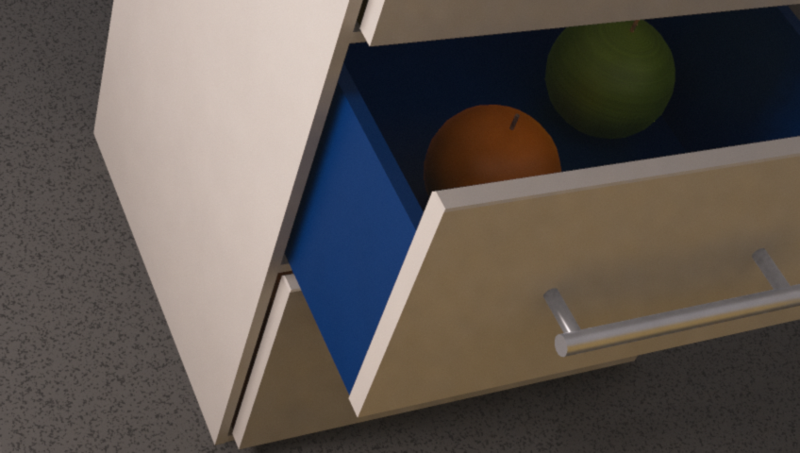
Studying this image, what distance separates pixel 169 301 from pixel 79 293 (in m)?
0.061

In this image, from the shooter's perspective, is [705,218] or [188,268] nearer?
[705,218]

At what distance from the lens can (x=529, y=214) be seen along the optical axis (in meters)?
0.656

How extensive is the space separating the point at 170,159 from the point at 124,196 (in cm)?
11.5

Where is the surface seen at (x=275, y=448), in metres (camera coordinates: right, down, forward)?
(-0.078, 0.139, 0.926)

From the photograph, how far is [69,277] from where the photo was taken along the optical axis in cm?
97.2

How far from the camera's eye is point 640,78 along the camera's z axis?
2.867 feet

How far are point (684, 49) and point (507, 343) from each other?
27.9 cm

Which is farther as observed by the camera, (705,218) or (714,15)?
(714,15)

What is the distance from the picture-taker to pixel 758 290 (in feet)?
2.667

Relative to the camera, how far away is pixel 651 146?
3.061ft

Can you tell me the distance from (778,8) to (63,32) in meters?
0.548

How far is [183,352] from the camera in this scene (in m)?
0.947

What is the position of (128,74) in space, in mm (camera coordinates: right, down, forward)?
(-177, -100, 966)

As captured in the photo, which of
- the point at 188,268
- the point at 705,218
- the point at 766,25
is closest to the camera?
the point at 705,218

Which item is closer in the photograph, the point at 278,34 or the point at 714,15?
the point at 278,34

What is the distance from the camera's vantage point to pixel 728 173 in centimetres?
69.9

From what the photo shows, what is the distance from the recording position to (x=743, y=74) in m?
0.879

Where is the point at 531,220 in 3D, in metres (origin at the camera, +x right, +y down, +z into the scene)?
(0.059, -0.003, 0.660)

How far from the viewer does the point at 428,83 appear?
91.8 centimetres

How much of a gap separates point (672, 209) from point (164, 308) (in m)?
0.393

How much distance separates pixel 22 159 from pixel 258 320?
291 millimetres

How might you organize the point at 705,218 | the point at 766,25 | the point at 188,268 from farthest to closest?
the point at 188,268
the point at 766,25
the point at 705,218
